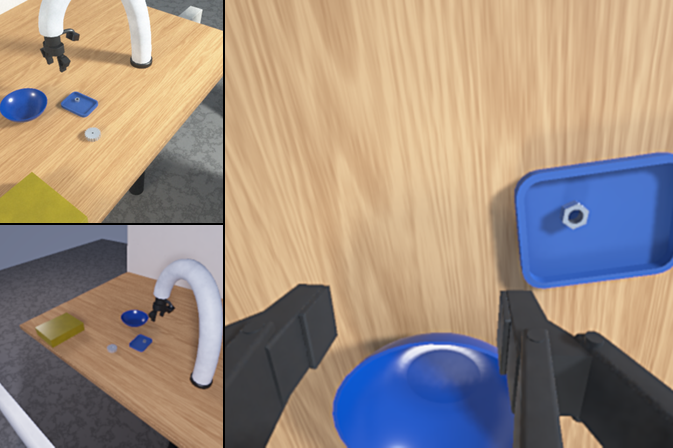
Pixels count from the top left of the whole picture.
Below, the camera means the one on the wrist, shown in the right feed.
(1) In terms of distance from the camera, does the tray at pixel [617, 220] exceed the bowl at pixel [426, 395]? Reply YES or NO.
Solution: NO
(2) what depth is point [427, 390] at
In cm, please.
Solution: 27.0 cm or so.
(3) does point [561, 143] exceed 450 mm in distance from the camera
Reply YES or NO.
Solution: NO
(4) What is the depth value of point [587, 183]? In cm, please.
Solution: The camera is 18.9 cm from point [587, 183].
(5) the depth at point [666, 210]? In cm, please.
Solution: Roughly 19.3 cm from the viewpoint.
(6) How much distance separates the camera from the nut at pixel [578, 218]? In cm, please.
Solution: Approximately 19.6 cm.
